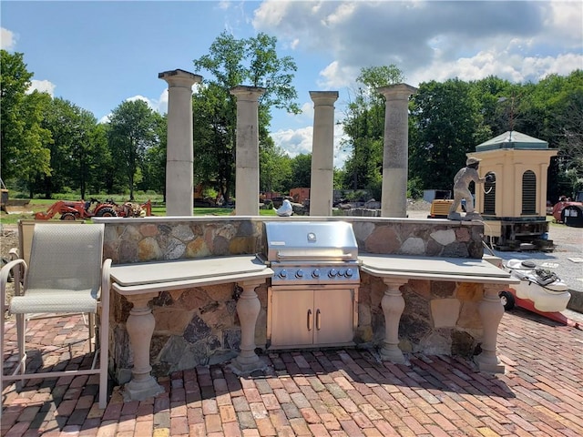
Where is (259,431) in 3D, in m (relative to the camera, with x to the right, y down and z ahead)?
(-0.22, 1.43, 2.74)

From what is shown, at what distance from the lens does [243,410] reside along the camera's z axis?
3.00 meters

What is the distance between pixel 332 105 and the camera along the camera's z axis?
24.0 feet

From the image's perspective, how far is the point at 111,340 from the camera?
3.57 m

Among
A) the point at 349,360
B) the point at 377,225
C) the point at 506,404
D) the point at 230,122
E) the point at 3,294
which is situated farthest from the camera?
the point at 230,122

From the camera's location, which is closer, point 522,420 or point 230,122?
point 522,420

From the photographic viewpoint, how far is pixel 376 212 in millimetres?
18344

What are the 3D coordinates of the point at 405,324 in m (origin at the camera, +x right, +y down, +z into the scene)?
(1.20, 1.12, 4.31)

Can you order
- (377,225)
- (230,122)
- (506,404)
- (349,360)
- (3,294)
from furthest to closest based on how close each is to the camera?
(230,122), (377,225), (349,360), (506,404), (3,294)

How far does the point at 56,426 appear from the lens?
2732 millimetres

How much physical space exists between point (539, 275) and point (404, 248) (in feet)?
9.26

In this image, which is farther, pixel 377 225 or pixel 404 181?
pixel 404 181

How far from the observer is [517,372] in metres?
4.00

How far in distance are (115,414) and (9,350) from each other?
6.14 feet

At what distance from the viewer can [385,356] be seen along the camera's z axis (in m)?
4.00

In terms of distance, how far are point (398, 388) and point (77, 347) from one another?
3132 mm

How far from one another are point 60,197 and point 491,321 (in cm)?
4400

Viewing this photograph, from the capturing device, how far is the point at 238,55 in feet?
102

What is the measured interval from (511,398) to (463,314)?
101 cm

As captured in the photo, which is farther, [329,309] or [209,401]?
[329,309]

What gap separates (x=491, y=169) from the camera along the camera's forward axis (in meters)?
12.7

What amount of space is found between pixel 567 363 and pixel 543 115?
1492 inches

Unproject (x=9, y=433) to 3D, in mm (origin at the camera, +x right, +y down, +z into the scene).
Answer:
(-1819, 1390, 2641)
